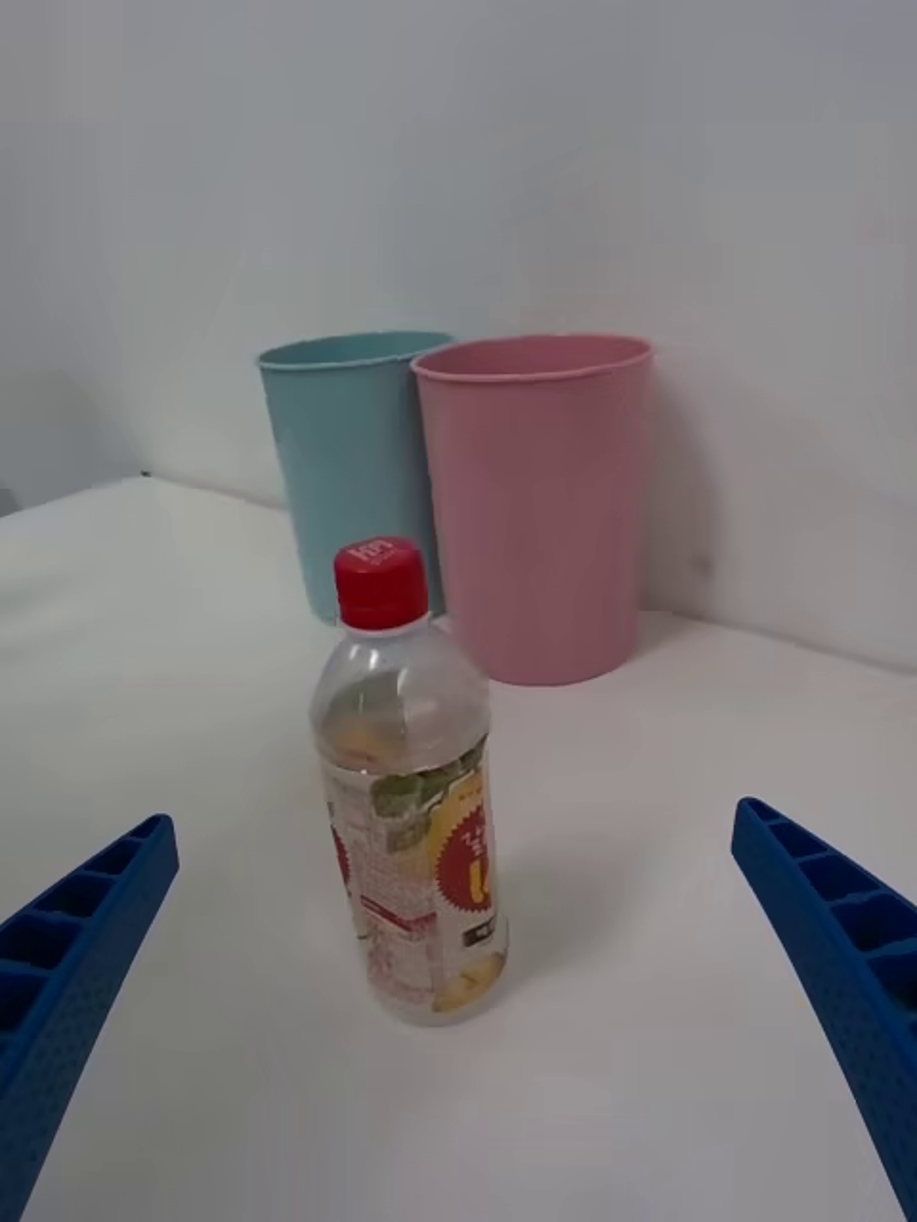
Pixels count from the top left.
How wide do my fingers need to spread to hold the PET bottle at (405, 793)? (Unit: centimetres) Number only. 6.1
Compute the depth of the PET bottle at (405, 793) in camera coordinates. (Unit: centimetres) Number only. 26.4
